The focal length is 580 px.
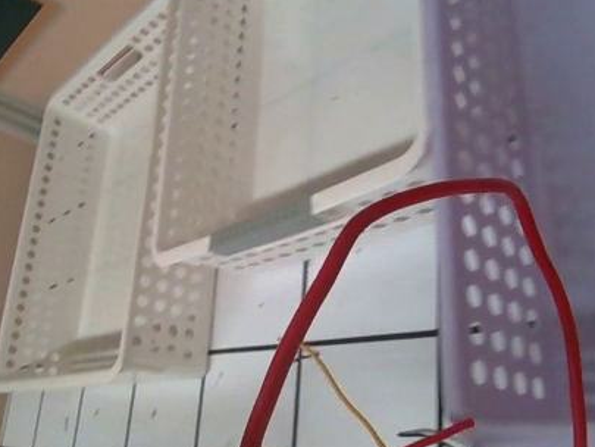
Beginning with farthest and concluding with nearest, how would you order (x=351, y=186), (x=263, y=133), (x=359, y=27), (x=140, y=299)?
(x=263, y=133), (x=359, y=27), (x=140, y=299), (x=351, y=186)

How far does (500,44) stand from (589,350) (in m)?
0.16

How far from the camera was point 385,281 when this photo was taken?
347mm

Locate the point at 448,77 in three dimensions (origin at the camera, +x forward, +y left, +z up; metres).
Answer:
(0.265, -0.064, 0.062)

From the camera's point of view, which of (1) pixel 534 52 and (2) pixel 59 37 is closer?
(1) pixel 534 52

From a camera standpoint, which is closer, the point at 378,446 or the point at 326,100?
the point at 378,446

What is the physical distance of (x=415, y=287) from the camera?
33.3 centimetres

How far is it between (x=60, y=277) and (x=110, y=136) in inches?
7.20

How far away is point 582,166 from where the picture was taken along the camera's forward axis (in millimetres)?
288

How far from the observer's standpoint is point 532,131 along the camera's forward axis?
0.31 meters

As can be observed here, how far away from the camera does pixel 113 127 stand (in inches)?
26.59

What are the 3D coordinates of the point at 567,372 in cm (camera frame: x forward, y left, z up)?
(25.7, -11.5, -6.4)

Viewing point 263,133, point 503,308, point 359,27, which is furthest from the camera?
point 263,133

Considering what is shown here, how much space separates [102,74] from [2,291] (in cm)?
38.5

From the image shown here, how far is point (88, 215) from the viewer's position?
649 mm

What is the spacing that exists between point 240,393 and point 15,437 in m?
0.41

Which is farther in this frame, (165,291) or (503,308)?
(165,291)

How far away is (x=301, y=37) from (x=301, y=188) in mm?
135

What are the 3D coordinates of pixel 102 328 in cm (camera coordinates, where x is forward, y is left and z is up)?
(56.4, 19.8, -10.6)

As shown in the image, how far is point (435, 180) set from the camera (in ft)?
0.80

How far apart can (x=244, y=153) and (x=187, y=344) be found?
0.16m

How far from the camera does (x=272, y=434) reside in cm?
36.9

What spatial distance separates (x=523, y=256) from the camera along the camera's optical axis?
10.59 inches
